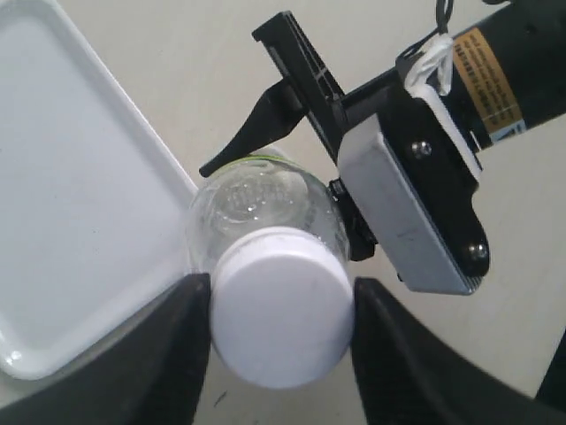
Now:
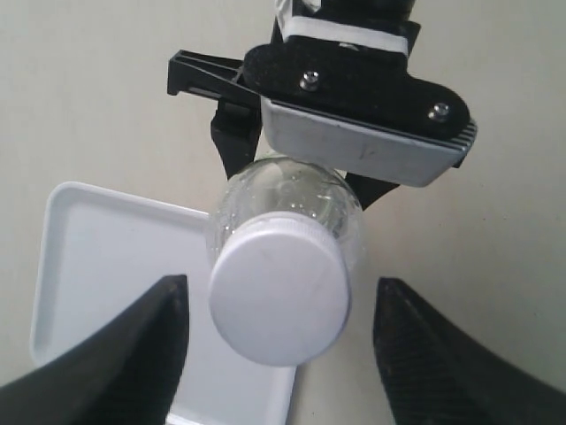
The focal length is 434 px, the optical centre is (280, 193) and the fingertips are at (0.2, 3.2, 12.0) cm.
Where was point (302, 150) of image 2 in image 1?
[361, 191]
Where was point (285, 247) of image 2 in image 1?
[318, 278]
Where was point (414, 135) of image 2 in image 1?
[450, 254]
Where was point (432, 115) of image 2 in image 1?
[472, 250]
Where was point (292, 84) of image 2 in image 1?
[407, 140]
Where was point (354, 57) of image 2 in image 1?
[448, 154]
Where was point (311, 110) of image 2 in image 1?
[404, 172]
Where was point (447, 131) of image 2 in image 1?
[471, 269]
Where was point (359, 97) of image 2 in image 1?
[438, 192]
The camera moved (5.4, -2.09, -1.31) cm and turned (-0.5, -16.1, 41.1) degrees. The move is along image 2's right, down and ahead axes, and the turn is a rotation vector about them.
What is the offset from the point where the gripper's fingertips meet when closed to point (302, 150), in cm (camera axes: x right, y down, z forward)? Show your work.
In image 1: (361, 191)
Lens distortion: small
Without the rotation = (361, 191) rotated by (0.5, 16.1, -41.1) degrees = (461, 85)
Parallax in x = 461 - 302 = 159 px
Pixels from centre = 461 - 280 = 181 px
Depth = (focal length × move right - pixels from centre × move ahead) / parallax = (434 × 5.4 - 181 × (-1.31)) / 159 = (2343.6 - (-237.11)) / 159 = 2580.71 / 159 = 16.2 cm
Right of the camera = (x - centre x) × depth / focal length = (302 - 280) × 16.2 / 434 = 0.8 cm
Down from the camera = (y - centre y) × depth / focal length = (150 - 193) × 16.2 / 434 = -1.6 cm
From the fingertips = (right, down, depth) - fingertips = (0.8, -1.6, 16.2) - (0.2, 3.2, 12.0) = (0.6, -4.8, 4.2) cm
Between the fingers? no
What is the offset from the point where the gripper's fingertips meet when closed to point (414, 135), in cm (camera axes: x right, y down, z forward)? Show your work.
In image 1: (450, 254)
Lens distortion: small
Without the rotation = (450, 254) rotated by (0.5, 16.1, -41.1) degrees = (599, 65)
Parallax in x = 599 - 414 = 185 px
Pixels from centre = 599 - 280 = 319 px
Depth = (focal length × move right - pixels from centre × move ahead) / parallax = (434 × 5.4 - 319 × (-1.31)) / 185 = (2343.6 - (-417.89)) / 185 = 2761.49 / 185 = 14.9 cm
Right of the camera = (x - centre x) × depth / focal length = (414 - 280) × 14.9 / 434 = 4.6 cm
Down from the camera = (y - centre y) × depth / focal length = (135 - 193) × 14.9 / 434 = -2.0 cm
From the fingertips = (right, down, depth) - fingertips = (4.6, -2.0, 14.9) - (0.2, 3.2, 12.0) = (4.4, -5.2, 2.9) cm
Between the fingers? no
